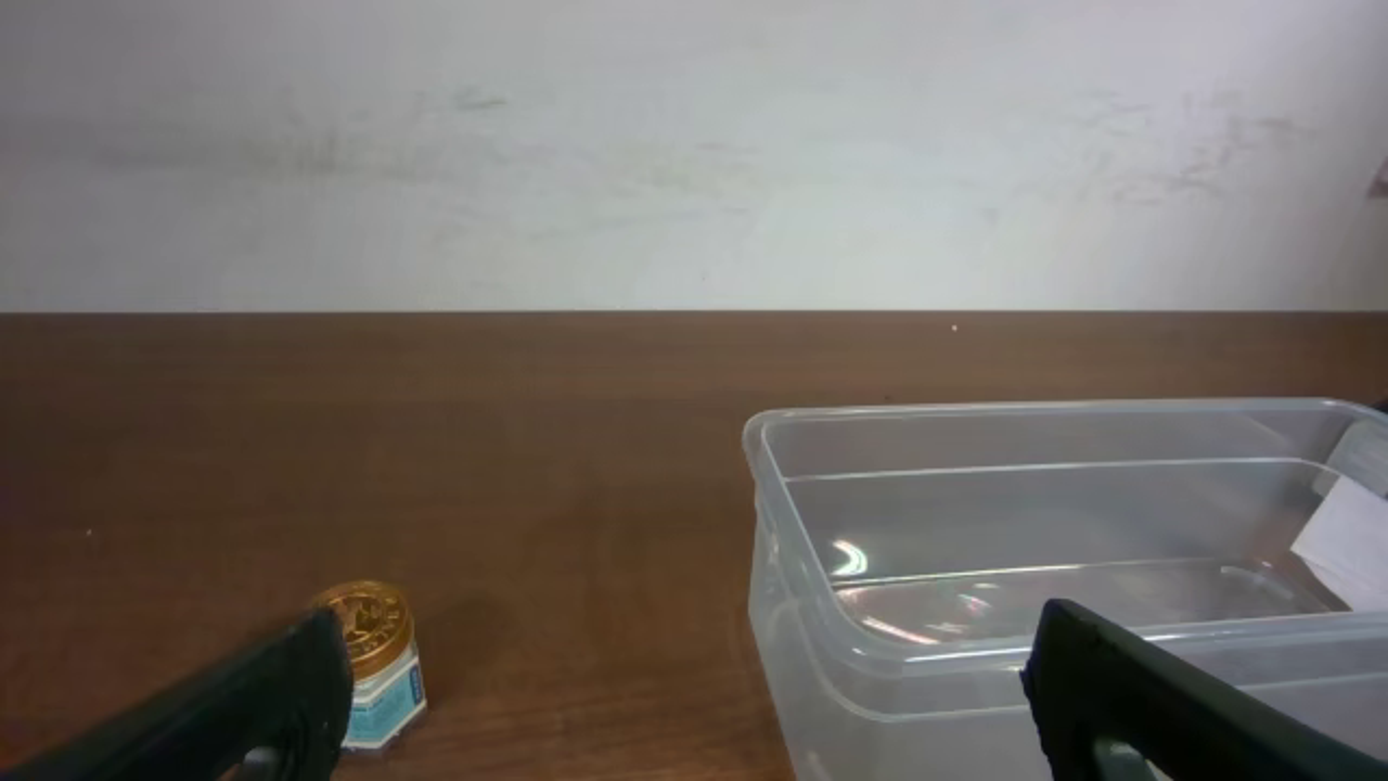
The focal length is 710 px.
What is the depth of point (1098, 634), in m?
0.081
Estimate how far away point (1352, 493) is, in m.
0.324
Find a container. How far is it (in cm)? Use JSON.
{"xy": [950, 513], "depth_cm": 33.2}
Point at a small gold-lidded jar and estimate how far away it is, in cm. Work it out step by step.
Location: (369, 604)
Opposite edges: (358, 583), (389, 740)
Size in pixels = √((389 − 358)² + (740 − 583)²) = 160 px
Physical size ≈ 6.0 cm
Depth = focal length × physical size / size in pixels = 710 × 6.0 / 160 = 26.6 cm
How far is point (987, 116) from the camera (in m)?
0.610
